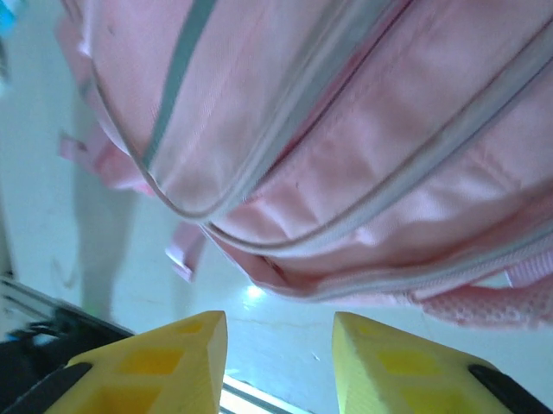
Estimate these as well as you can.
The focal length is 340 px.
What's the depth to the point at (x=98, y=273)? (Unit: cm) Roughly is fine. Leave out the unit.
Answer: 43
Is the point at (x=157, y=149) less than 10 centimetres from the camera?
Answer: no
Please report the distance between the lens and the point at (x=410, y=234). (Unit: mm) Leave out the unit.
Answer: 142
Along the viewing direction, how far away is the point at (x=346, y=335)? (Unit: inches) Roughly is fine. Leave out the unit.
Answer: 3
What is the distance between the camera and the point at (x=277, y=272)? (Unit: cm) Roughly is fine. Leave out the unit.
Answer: 20
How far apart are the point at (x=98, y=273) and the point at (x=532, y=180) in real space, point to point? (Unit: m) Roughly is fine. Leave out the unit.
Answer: 0.46
